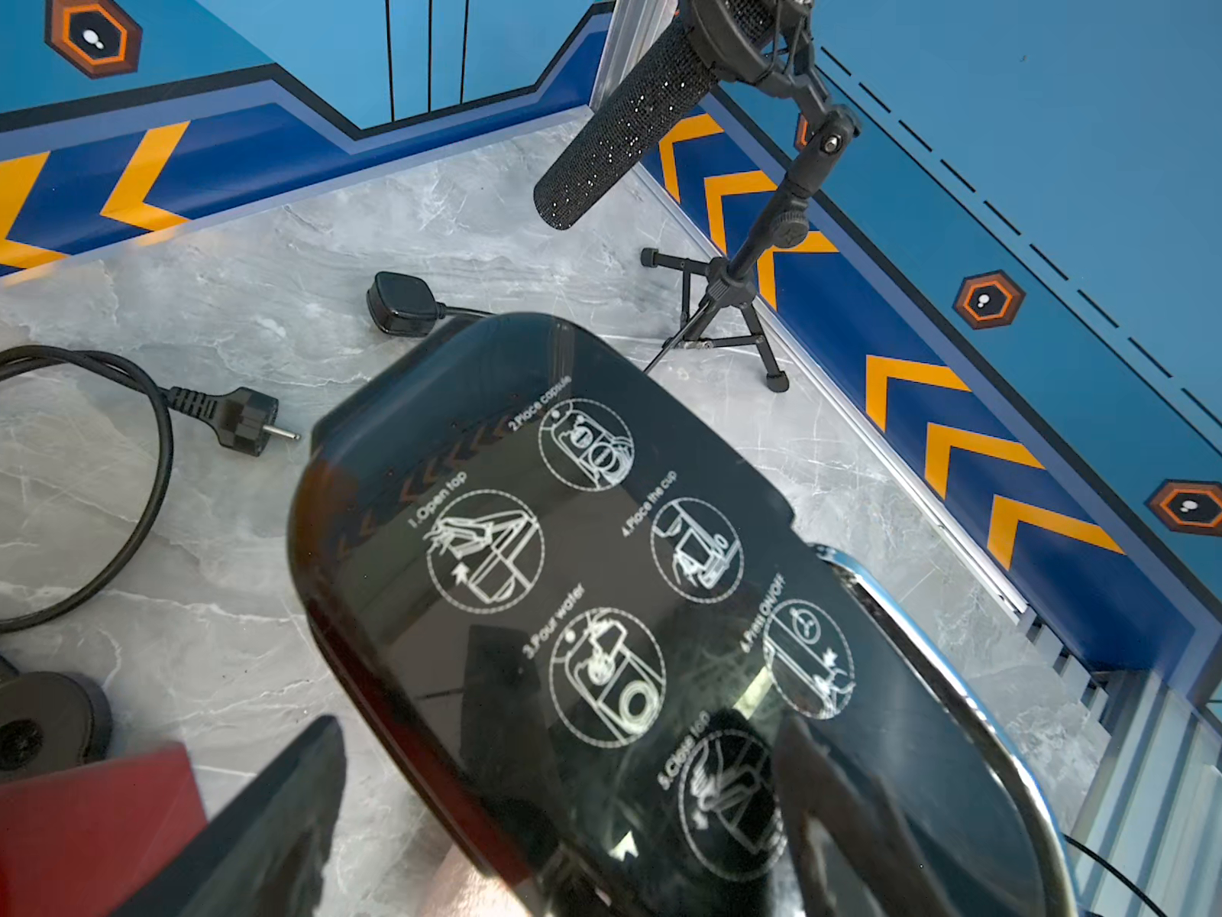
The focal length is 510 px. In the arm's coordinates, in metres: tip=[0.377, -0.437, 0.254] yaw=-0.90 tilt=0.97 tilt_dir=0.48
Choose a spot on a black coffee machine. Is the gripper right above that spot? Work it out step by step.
Black coffee machine: at (662, 704)
Going straight down, the gripper lands at: (562, 740)
Offset right in the picture ≈ 0.019 m
Offset up in the picture ≈ 0.006 m
Picture right, in the arm's axes = (cos(yaw), sin(yaw)) = (cos(-0.90), sin(-0.90)) = (0.622, -0.783)
Picture up, in the arm's axes = (-sin(yaw), cos(yaw)) = (0.783, 0.622)
Move = offset right × picture right + offset up × picture up = 0.019 × (0.622, -0.783) + 0.006 × (0.783, 0.622) = (0.017, -0.011) m
Target = tip + move = (0.377, -0.437) + (0.017, -0.011) = (0.394, -0.448) m
Distance to move = √(0.017² + (-0.011)²) = 0.02025 m
Lined up (within 0.02 m)? 0.02025 ≥ 0.02, so no
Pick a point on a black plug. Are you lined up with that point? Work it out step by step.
Black plug: at (239, 412)
Going straight down, the gripper lands at: (562, 740)
Offset right in the picture ≈ -0.146 m
Offset up in the picture ≈ 0.165 m
Picture right, in the arm's axes = (cos(yaw), sin(yaw)) = (cos(-0.90), sin(-0.90)) = (0.622, -0.783)
Picture up, in the arm's axes = (-sin(yaw), cos(yaw)) = (0.783, 0.622)
Move = offset right × picture right + offset up × picture up = -0.146 × (0.622, -0.783) + 0.165 × (0.783, 0.622) = (0.038, 0.217) m
Target = tip + move = (0.377, -0.437) + (0.038, 0.217) = (0.415, -0.220) m
Distance to move = √(0.038² + 0.217²) = 0.220 m
Lined up (within 0.02 m)? 0.220 ≥ 0.02, so no
